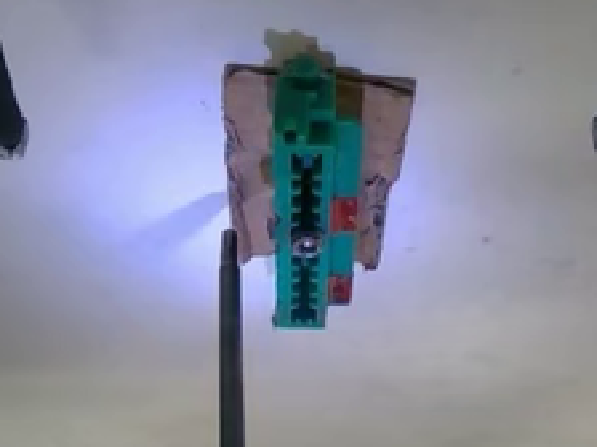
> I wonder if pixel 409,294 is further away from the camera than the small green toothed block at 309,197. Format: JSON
{"answer": true}
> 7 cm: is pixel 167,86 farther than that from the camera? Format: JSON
{"answer": true}
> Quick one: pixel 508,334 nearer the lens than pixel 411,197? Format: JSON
{"answer": false}
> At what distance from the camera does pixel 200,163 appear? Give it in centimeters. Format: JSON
{"answer_cm": 14}
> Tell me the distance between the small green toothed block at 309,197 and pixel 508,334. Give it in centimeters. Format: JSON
{"answer_cm": 7}
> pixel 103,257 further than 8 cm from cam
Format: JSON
{"answer": true}
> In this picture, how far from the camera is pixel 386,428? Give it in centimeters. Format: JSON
{"answer_cm": 20}
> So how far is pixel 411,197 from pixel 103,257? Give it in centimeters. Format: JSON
{"answer_cm": 6}
